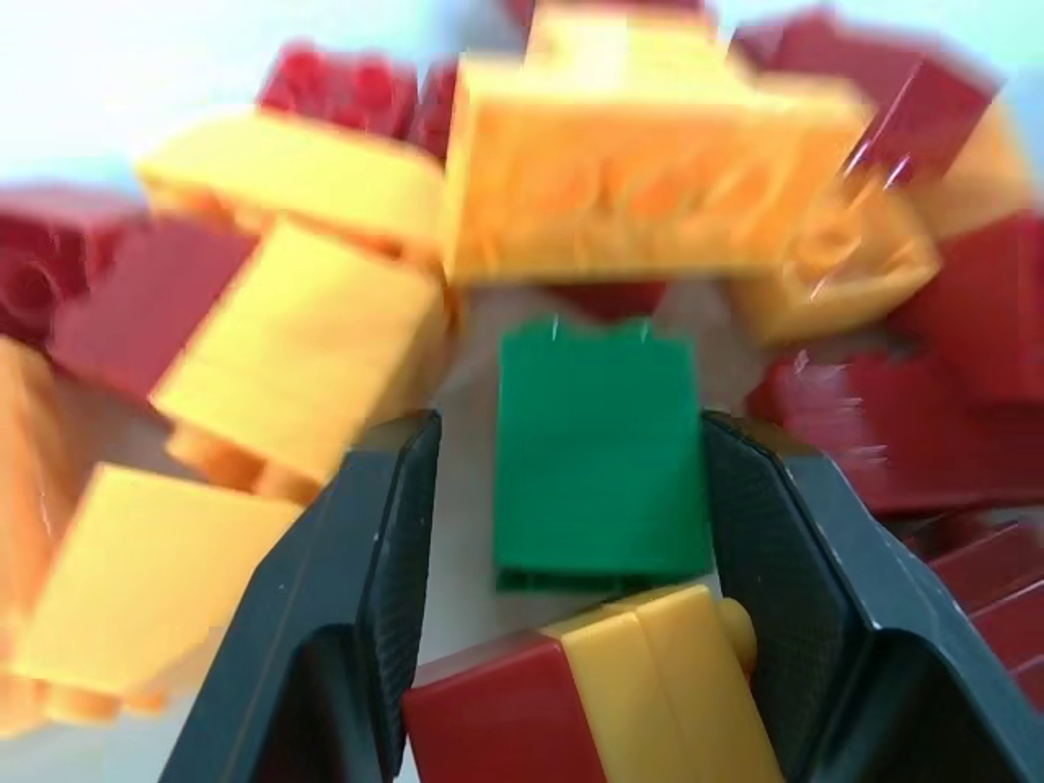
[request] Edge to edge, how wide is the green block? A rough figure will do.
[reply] Around 32 mm
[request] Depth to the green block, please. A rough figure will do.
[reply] Around 99 mm
